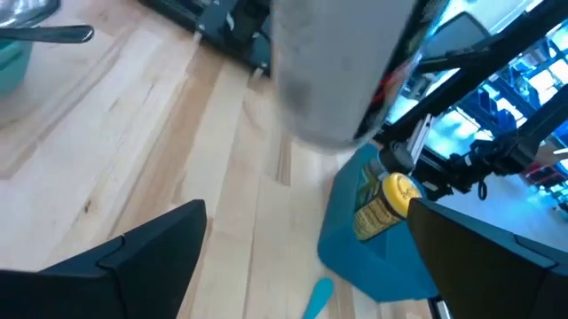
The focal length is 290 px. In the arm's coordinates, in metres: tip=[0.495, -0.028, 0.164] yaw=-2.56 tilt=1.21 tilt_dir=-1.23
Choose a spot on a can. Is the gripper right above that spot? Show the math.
Can: pixel (346, 62)
Going straight down, the gripper lands: below the image
Offset right in the image ~ -0.020 m
Offset up in the image ~ 0.017 m
Image right, in the arm's axes = (cos(yaw), sin(yaw)) = (cos(-2.56), sin(-2.56)) = (-0.836, -0.549)
Image up, in the arm's axes = (-sin(yaw), cos(yaw)) = (0.549, -0.836)
Move = offset right * image right + offset up * image up = -0.020 * (-0.836, -0.549) + 0.017 * (0.549, -0.836) = (0.026, -0.003) m
Goal = tip + move = (0.495, -0.028) + (0.026, -0.003) = (0.521, -0.031) m
Distance to move = sqrt(0.026**2 + (-0.003)**2) = 0.026 m
Lined up (within 0.02 m)? 0.026 >= 0.02, so no
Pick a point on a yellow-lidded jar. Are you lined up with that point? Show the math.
Yellow-lidded jar: pixel (383, 212)
Going straight down, the gripper lands: below the image
Offset right in the image ~ 0.157 m
Offset up in the image ~ 0.108 m
Image right, in the arm's axes = (cos(yaw), sin(yaw)) = (cos(-2.56), sin(-2.56)) = (-0.836, -0.549)
Image up, in the arm's axes = (-sin(yaw), cos(yaw)) = (0.549, -0.836)
Move = offset right * image right + offset up * image up = 0.157 * (-0.836, -0.549) + 0.108 * (0.549, -0.836) = (-0.072, -0.176) m
Goal = tip + move = (0.495, -0.028) + (-0.072, -0.176) = (0.423, -0.204) m
Distance to move = sqrt((-0.072)**2 + (-0.176)**2) = 0.190 m
Lined up (within 0.02 m)? 0.190 >= 0.02, so no
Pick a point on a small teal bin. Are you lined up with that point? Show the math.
Small teal bin: pixel (379, 264)
Going straight down, the gripper lands: below the image
Offset right in the image ~ 0.172 m
Offset up in the image ~ 0.069 m
Image right, in the arm's axes = (cos(yaw), sin(yaw)) = (cos(-2.56), sin(-2.56)) = (-0.836, -0.549)
Image up, in the arm's axes = (-sin(yaw), cos(yaw)) = (0.549, -0.836)
Move = offset right * image right + offset up * image up = 0.172 * (-0.836, -0.549) + 0.069 * (0.549, -0.836) = (-0.106, -0.152) m
Goal = tip + move = (0.495, -0.028) + (-0.106, -0.152) = (0.389, -0.180) m
Distance to move = sqrt((-0.106)**2 + (-0.152)**2) = 0.185 m
Lined up (within 0.02 m)? 0.185 >= 0.02, so no
